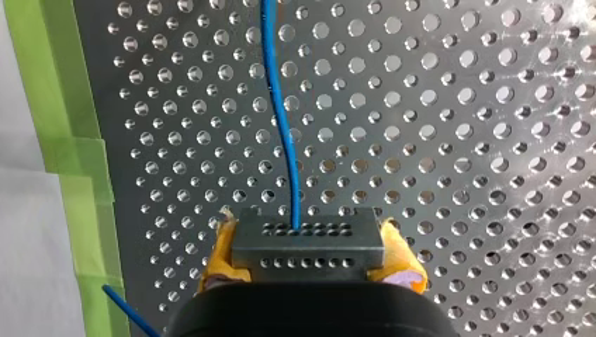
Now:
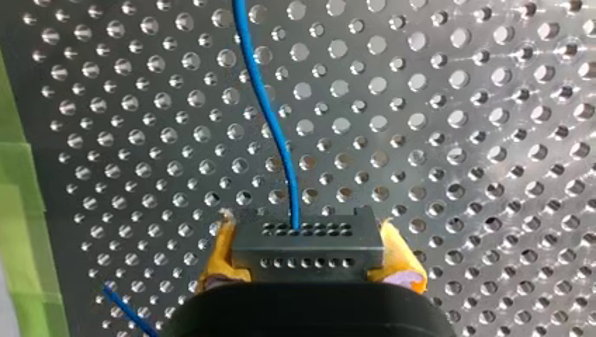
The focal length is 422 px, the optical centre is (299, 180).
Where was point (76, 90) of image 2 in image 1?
[150, 93]
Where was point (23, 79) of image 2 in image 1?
[103, 81]
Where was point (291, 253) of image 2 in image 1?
moved
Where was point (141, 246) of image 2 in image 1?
[200, 236]
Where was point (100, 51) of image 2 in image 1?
[174, 59]
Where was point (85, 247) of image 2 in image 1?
[148, 236]
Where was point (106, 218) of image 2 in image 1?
[170, 209]
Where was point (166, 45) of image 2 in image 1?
[236, 56]
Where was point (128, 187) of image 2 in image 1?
[193, 182]
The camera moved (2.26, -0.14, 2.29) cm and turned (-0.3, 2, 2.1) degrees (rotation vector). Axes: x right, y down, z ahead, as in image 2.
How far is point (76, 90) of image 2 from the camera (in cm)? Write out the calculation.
In image 1: (150, 93)
Lens distortion: small
Corrected for the turn = (150, 93) rotated by (0.3, -2, -2.1) degrees = (130, 95)
Disparity in x = 130 - 76 = 54 px
Pixels from centre = 130 - 299 = -169 px
Depth = (focal length * move right - pixels from centre * move ahead) / disparity = (422 * 2.26 - (-169) * 2.29) / 54 = (953.72 - (-387.01)) / 54 = 1340.73 / 54 = 24.8 cm
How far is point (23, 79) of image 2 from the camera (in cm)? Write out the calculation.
In image 1: (103, 81)
Lens distortion: small
Corrected for the turn = (103, 81) rotated by (0.3, -2, -2.1) degrees = (81, 85)
Disparity in x = 81 - 23 = 58 px
Pixels from centre = 81 - 299 = -218 px
Depth = (focal length * move right - pixels from centre * move ahead) / disparity = (422 * 2.26 - (-218) * 2.29) / 58 = (953.72 - (-499.22)) / 58 = 1452.94 / 58 = 25.1 cm
